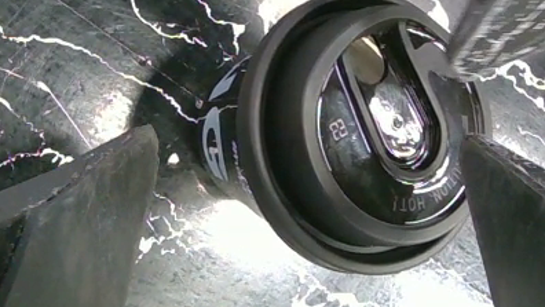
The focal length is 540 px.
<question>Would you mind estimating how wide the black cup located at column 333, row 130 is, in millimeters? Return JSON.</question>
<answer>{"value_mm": 79}</answer>
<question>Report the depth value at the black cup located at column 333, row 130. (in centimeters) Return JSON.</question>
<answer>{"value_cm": 14.5}</answer>
